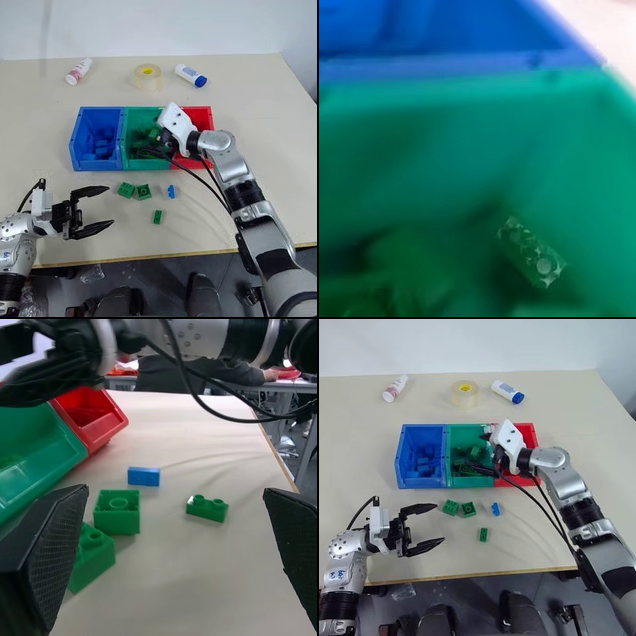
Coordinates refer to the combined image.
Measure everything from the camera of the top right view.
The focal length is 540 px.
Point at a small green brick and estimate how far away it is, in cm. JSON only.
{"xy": [532, 248], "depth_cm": 22.5}
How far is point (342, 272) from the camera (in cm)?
19.3
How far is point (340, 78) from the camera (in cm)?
14.7
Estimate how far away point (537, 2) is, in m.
0.24
